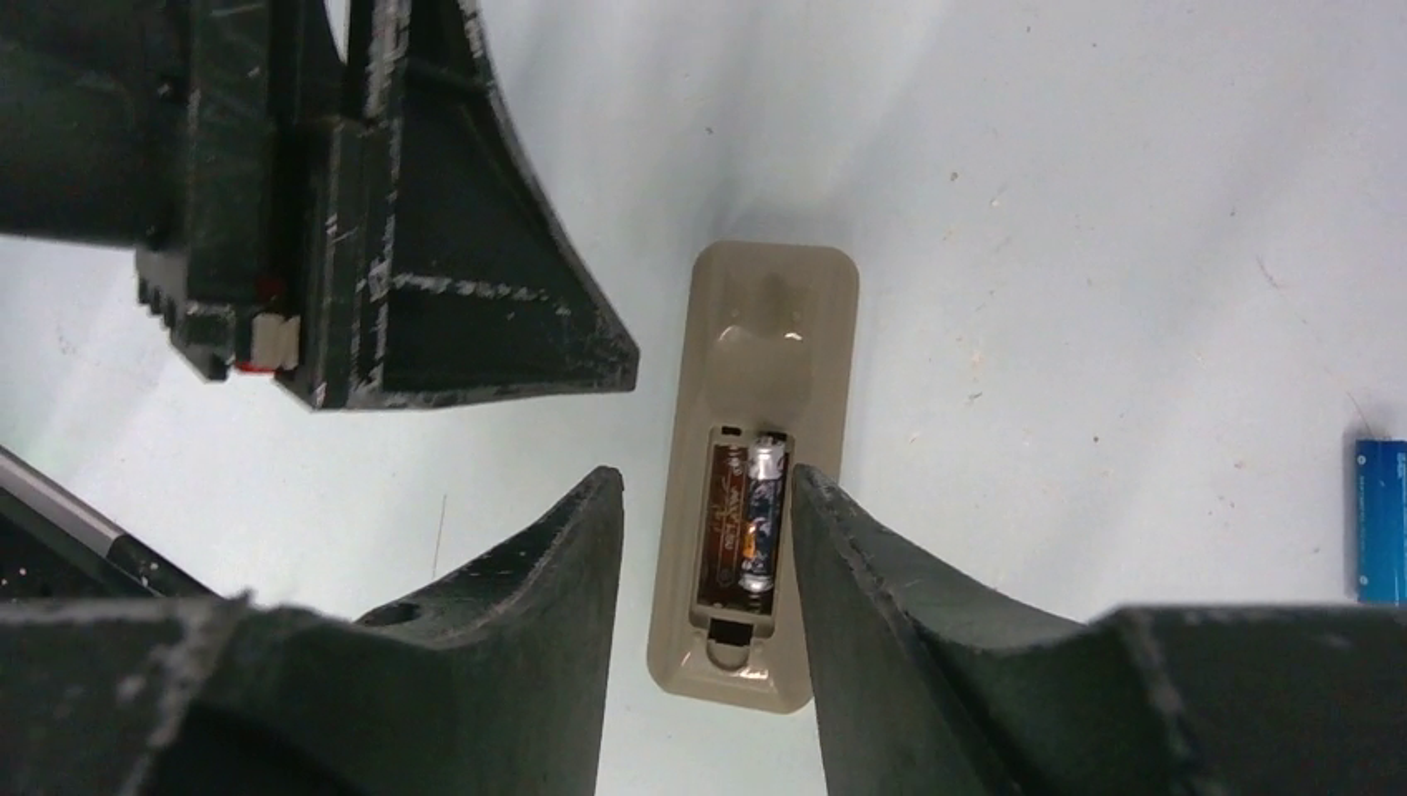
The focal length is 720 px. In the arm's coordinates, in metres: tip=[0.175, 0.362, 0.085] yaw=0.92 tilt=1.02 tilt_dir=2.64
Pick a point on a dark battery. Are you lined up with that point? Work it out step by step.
Dark battery: at (764, 516)
Going straight down, the gripper lands at: (749, 484)
Offset right in the image ≈ 0.004 m
Offset up in the image ≈ -0.009 m
Image right, in the arm's axes = (cos(yaw), sin(yaw)) = (cos(0.92), sin(0.92)) = (0.606, 0.796)
Image up, in the arm's axes = (-sin(yaw), cos(yaw)) = (-0.796, 0.606)
Move = offset right × image right + offset up × image up = 0.004 × (0.606, 0.796) + (-0.009) × (-0.796, 0.606) = (0.010, -0.002) m
New position = tip + move = (0.175, 0.362) + (0.010, -0.002) = (0.185, 0.360) m
Length of the move = √(0.010² + (-0.002)²) = 0.010 m
Lined up (within 0.02 m)? 0.010 < 0.02, so yes
